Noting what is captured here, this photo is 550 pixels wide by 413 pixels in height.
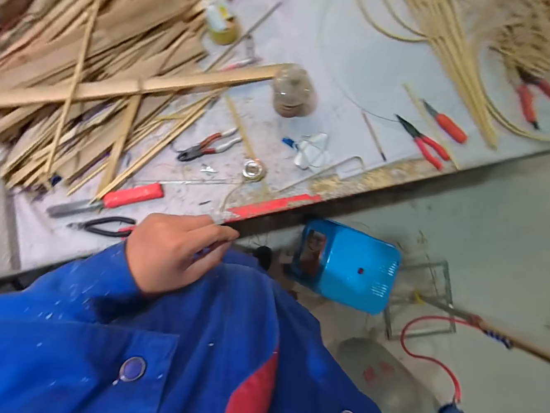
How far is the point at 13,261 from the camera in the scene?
615 mm

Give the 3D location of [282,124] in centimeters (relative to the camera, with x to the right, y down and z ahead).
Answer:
(2.0, -22.7, 70.4)

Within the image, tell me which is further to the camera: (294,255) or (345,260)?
(294,255)

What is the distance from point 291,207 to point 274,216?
64.4 centimetres

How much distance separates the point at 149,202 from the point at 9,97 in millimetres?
408

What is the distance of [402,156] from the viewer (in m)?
0.72

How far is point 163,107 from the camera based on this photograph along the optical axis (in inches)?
27.05

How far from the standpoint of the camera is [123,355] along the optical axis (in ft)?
0.62

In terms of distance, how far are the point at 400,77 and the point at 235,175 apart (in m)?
0.56

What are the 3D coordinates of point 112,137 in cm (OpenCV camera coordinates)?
(-42.4, -17.9, 66.2)

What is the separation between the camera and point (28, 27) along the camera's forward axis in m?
0.64

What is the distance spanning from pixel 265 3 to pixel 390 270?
0.97 metres

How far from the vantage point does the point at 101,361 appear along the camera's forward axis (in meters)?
0.17

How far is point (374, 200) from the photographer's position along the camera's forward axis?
4.621ft

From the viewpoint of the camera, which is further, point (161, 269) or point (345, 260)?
point (345, 260)

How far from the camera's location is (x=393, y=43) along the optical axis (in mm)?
736

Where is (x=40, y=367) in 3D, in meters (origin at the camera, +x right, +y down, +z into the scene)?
(-0.147, 0.101, 0.159)

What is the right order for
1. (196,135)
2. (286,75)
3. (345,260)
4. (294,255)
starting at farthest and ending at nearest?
1. (294,255)
2. (345,260)
3. (196,135)
4. (286,75)

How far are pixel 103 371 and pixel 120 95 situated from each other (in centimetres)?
68.8

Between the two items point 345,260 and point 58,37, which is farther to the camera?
point 345,260

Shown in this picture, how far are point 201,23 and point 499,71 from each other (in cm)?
87.3

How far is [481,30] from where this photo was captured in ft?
2.37

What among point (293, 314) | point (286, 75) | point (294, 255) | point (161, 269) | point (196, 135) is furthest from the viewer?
point (294, 255)
